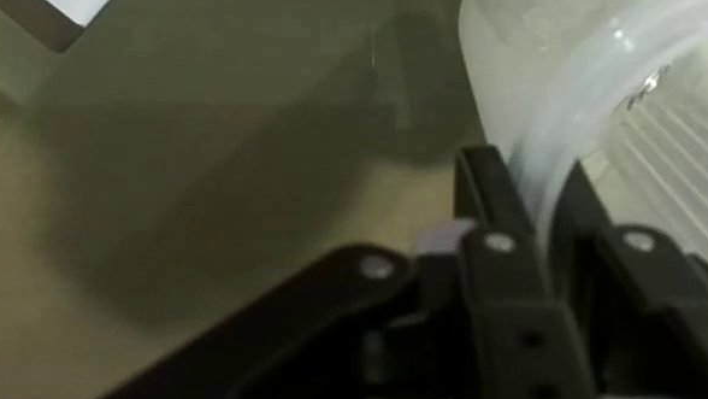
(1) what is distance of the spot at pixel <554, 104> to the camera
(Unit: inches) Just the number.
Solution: 6.2
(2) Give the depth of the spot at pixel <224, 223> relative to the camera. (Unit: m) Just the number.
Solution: 0.452
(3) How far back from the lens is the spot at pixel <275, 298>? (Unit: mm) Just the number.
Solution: 116
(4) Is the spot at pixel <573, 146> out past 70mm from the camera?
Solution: Yes.
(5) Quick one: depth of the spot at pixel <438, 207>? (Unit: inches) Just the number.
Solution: 17.6
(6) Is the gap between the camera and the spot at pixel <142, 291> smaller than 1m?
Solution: Yes.
